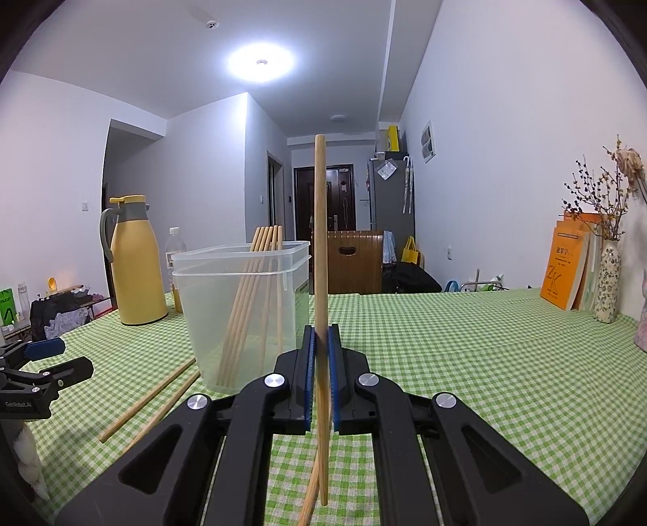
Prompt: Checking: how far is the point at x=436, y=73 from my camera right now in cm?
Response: 139

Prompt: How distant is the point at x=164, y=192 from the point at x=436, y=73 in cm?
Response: 342

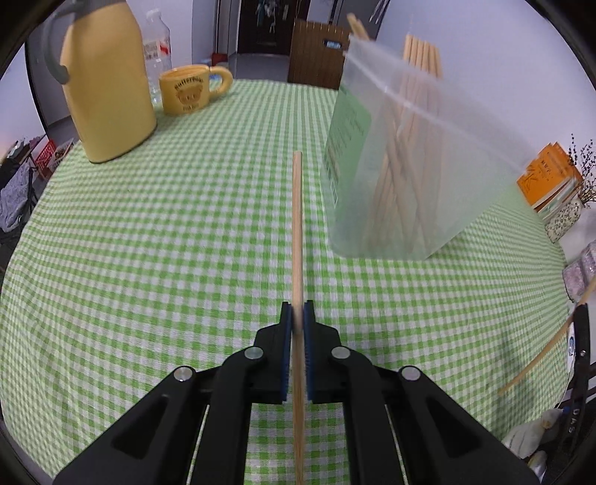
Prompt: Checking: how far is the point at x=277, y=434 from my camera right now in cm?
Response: 14

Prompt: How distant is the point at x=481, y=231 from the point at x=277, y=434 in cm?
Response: 40

